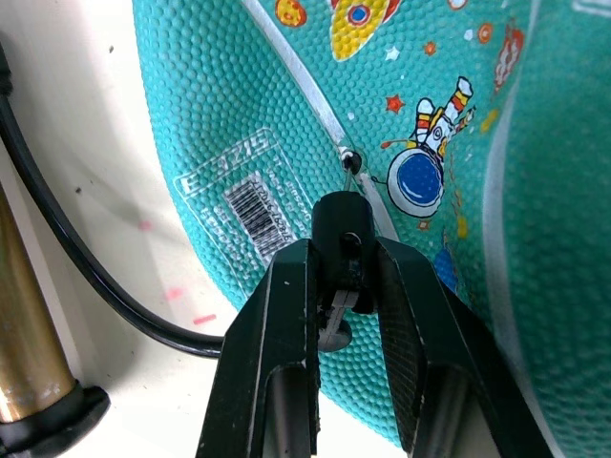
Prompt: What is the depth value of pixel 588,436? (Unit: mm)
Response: 63

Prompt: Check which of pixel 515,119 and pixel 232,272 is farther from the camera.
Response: pixel 232,272

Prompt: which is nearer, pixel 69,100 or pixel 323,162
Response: pixel 323,162

